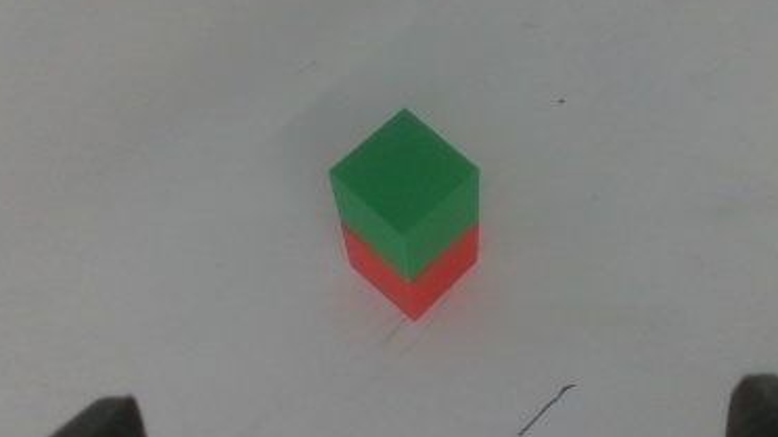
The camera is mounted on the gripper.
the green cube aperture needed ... 62 millimeters.
